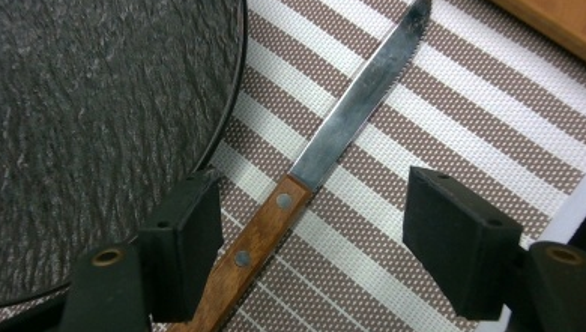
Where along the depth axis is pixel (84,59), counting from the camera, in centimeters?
15
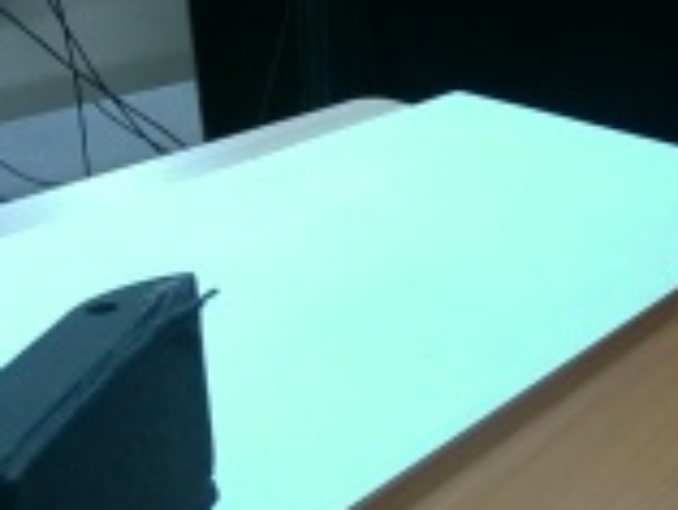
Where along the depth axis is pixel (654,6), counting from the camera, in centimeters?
95
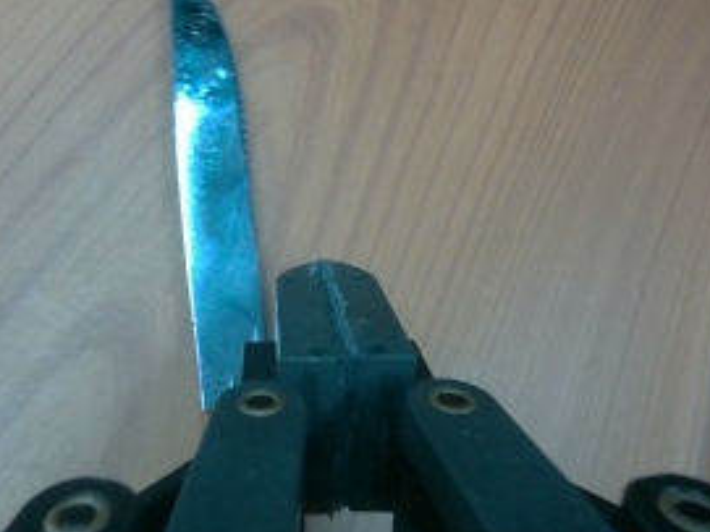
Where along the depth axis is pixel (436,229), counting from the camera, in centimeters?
13
